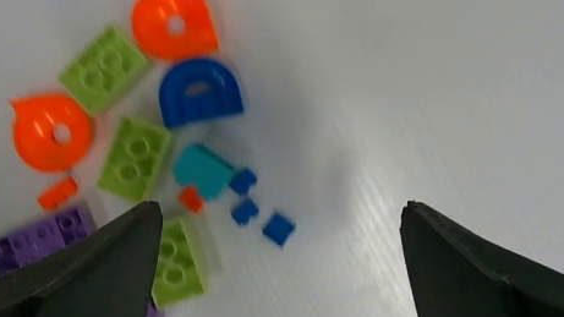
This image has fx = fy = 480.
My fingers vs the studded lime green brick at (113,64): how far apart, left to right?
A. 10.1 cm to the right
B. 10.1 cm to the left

B

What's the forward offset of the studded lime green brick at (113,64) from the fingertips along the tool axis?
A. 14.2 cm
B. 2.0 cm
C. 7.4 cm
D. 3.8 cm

A

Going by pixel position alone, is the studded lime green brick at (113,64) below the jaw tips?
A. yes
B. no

B

